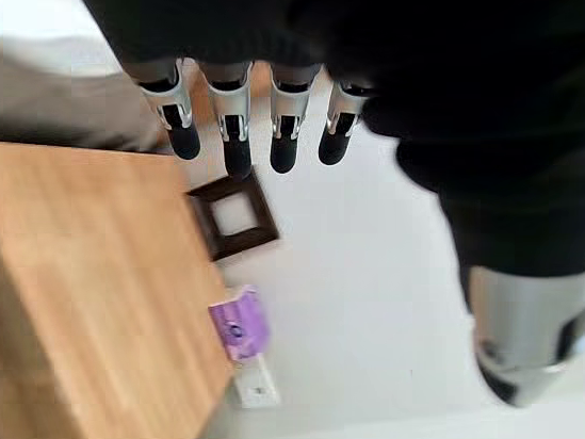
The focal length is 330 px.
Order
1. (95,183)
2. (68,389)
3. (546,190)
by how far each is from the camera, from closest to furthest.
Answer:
(546,190)
(68,389)
(95,183)

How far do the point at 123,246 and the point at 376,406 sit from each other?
760mm

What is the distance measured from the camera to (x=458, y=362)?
2.703 ft

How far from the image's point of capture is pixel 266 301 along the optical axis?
0.88m

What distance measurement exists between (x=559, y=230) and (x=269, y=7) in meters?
0.07

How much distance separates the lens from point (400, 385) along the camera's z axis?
2.825ft

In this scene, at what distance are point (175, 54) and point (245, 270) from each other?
2.693ft

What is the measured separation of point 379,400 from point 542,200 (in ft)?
3.16

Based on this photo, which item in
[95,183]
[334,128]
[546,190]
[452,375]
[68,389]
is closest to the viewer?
[546,190]

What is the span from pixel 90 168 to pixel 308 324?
61.8 centimetres

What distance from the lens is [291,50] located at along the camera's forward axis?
7.9cm

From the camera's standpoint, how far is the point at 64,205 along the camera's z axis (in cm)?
47.0

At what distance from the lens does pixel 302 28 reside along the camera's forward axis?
7.0 cm

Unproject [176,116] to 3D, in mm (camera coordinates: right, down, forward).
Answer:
(-52, -46, 152)

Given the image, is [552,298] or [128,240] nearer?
[552,298]

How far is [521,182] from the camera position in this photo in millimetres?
66

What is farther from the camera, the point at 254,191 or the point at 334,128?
the point at 254,191

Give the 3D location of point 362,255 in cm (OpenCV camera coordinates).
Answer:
(17.4, 8.9, 82.6)

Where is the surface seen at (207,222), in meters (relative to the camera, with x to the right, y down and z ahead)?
(-0.227, 0.008, 0.881)

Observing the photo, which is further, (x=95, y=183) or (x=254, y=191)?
(x=254, y=191)

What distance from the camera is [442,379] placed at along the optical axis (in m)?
0.84

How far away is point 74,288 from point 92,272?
0.04 metres

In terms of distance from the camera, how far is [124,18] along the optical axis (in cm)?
6.8
